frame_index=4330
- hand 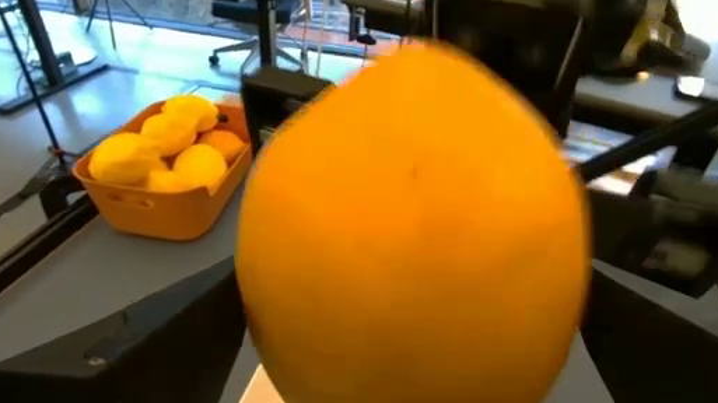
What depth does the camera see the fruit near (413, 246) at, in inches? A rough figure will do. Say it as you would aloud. Three inches.
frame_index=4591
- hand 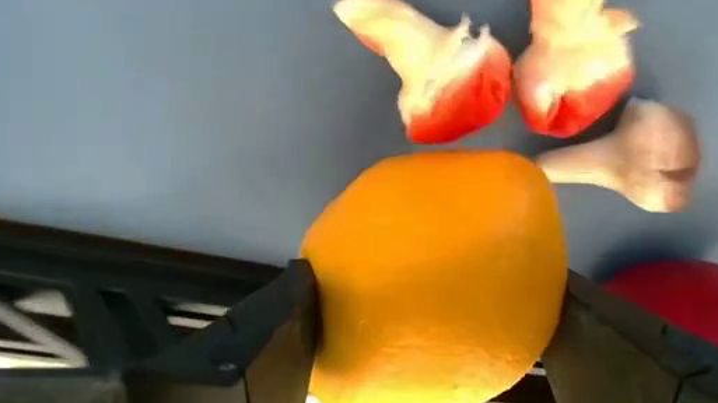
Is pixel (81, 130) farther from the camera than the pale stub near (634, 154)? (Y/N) Y.
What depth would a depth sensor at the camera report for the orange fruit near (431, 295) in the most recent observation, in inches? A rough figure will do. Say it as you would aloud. Three inches.
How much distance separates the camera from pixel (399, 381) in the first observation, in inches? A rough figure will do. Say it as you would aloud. Three inches.
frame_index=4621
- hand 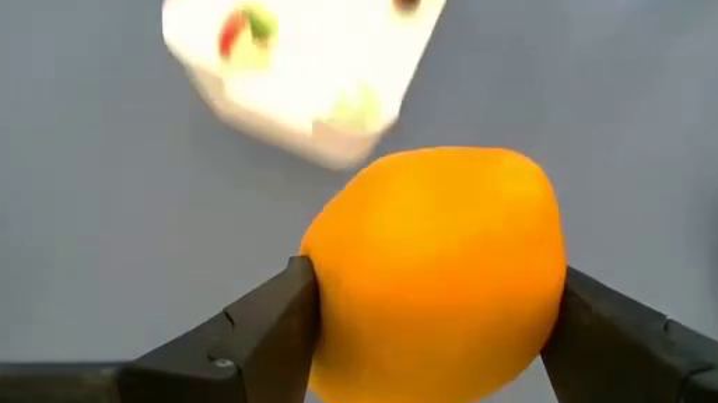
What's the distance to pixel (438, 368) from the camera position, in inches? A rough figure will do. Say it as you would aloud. Three inches.
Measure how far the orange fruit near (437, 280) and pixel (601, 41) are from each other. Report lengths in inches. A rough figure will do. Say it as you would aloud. Sixteen inches.
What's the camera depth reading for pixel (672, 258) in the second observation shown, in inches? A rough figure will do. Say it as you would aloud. Six inches.
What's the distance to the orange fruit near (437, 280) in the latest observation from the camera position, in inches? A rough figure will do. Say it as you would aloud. Three inches.
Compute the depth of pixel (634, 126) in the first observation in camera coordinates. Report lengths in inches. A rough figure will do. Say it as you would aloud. Thirty inches.
